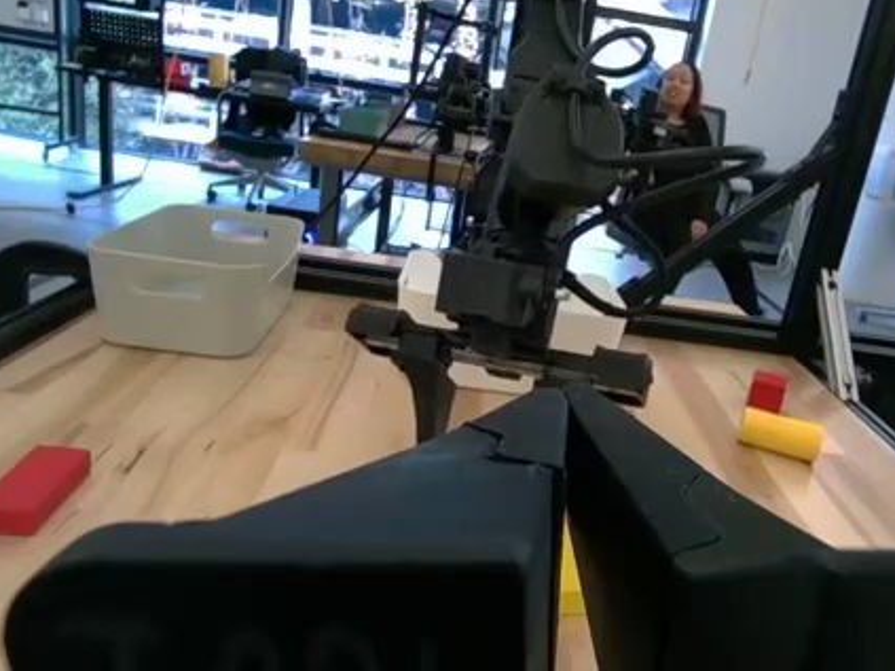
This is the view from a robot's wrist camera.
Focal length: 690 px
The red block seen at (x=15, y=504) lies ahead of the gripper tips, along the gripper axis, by 19.5 cm.
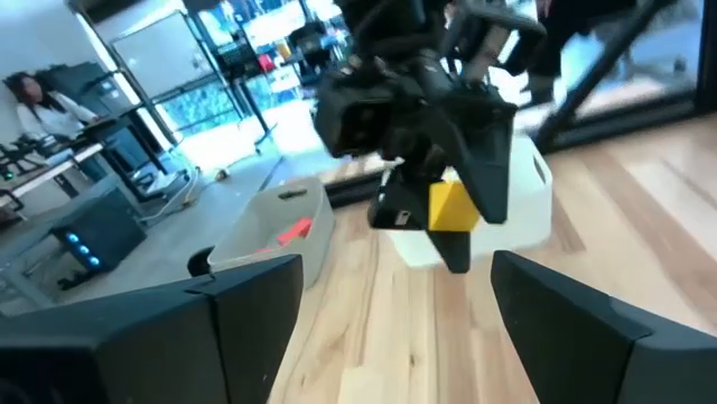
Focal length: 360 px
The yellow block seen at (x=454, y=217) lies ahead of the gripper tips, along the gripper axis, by 12.5 cm.
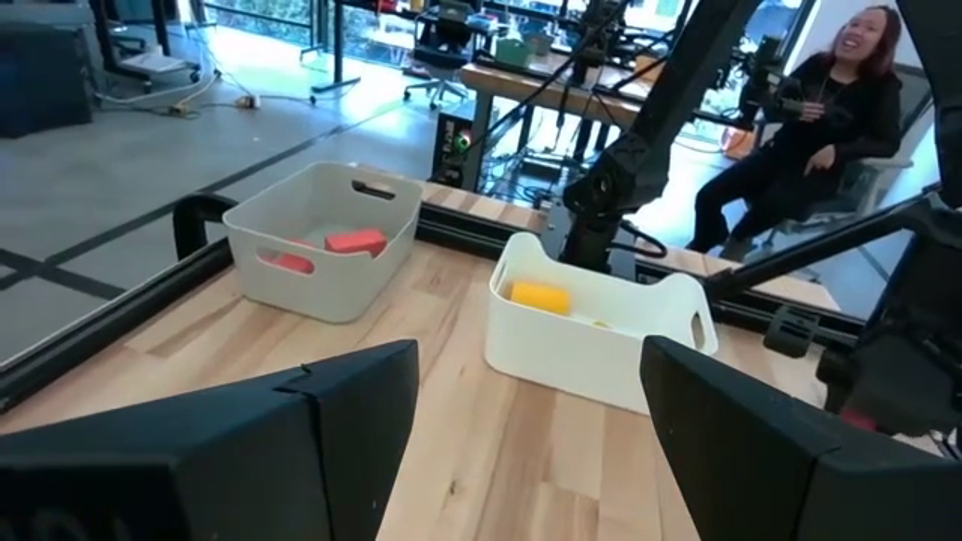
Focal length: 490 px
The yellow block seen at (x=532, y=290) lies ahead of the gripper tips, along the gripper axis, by 39.1 cm.
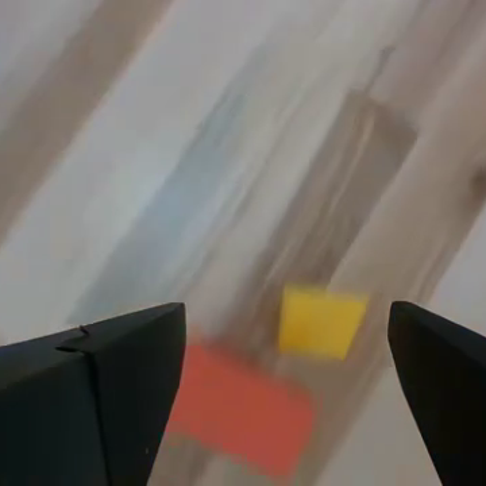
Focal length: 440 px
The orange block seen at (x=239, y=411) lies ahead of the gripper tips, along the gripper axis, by 4.9 cm.
